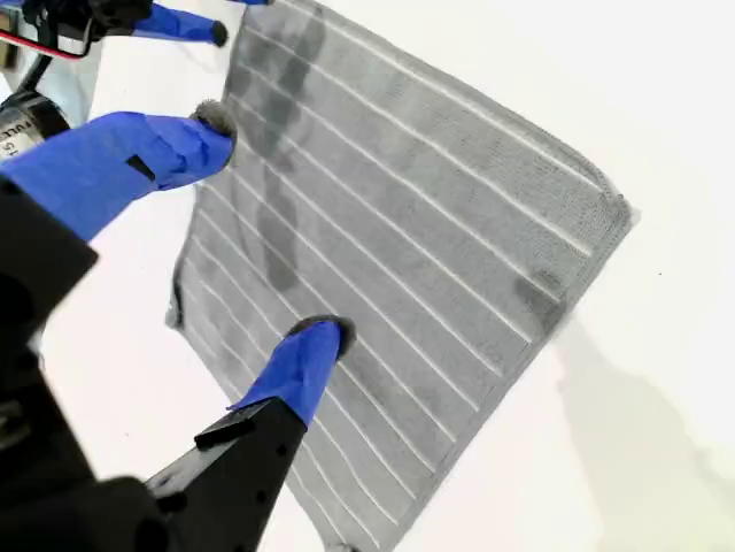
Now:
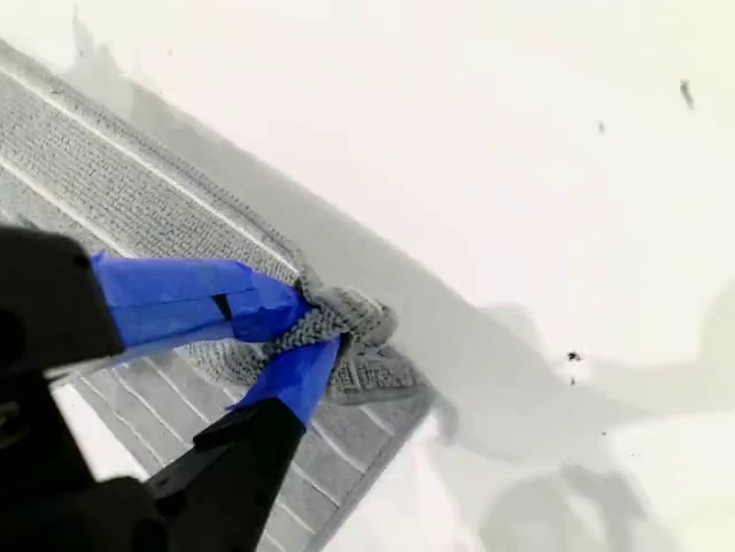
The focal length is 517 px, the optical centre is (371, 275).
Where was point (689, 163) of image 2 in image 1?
out of view
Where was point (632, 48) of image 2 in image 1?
out of view
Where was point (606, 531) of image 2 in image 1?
out of view
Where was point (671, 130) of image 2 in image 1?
out of view
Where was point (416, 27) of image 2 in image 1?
out of view
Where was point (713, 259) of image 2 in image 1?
out of view
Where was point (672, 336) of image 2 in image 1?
out of view
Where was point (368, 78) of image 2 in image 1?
out of view
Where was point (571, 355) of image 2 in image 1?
out of view
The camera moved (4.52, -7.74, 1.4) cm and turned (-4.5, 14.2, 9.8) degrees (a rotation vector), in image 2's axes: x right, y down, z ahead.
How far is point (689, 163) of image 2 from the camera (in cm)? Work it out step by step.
Match in image 1: out of view, so can't triangulate
Depth by eye: about 15.1 cm
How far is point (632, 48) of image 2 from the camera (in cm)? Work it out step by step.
Match in image 1: out of view, so can't triangulate
Depth by eye: about 15.1 cm
